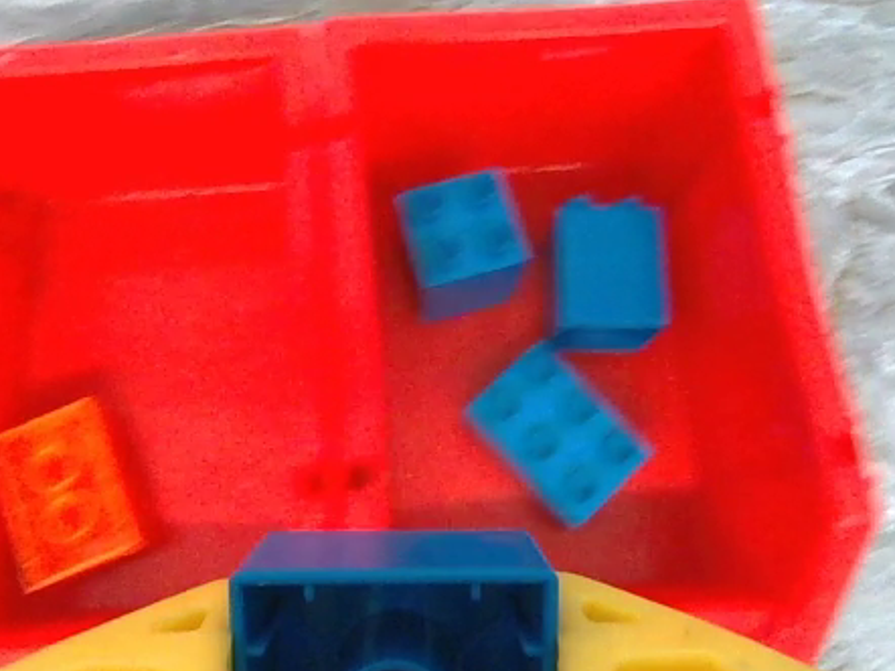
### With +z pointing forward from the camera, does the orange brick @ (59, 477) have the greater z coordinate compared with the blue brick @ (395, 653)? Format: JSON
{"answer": "yes"}

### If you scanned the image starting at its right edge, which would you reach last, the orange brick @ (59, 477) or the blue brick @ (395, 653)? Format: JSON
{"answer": "the orange brick"}

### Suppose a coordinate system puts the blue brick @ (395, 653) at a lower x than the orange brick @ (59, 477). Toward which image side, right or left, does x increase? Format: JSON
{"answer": "left"}

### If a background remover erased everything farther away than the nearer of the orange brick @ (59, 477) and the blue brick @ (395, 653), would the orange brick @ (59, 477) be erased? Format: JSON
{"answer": "yes"}

